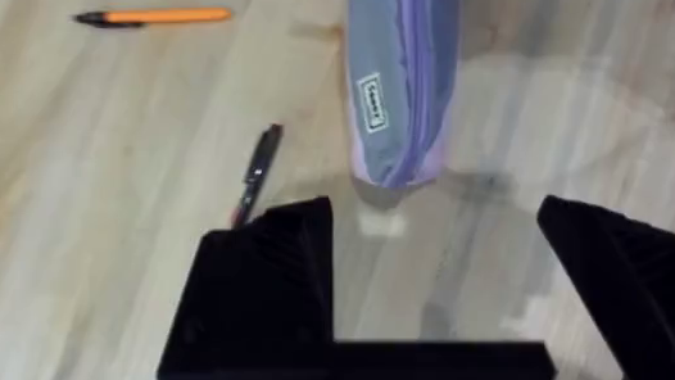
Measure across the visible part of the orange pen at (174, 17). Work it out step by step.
Physical span ≈ 14.4 cm
Opposite edges: (77, 21), (230, 15)
Span in the image = √((230 - 77)² + (21 - 15)²) = 153 px
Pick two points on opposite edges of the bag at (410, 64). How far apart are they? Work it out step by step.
Physical span ≈ 7.9 cm
Opposite edges: (347, 64), (456, 64)
Span in the image = 456 - 347 = 109 px
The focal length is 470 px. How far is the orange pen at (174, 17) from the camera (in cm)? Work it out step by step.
Depth = focal length · physical span / span in the image = 470 · 14.4 / 153 = 44.2 cm
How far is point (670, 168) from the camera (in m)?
0.355
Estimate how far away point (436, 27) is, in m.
0.301
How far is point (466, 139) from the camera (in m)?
0.376
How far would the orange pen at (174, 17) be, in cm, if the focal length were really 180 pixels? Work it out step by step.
Depth = focal length · physical span / span in the image = 180 · 14.4 / 153 = 16.9 cm
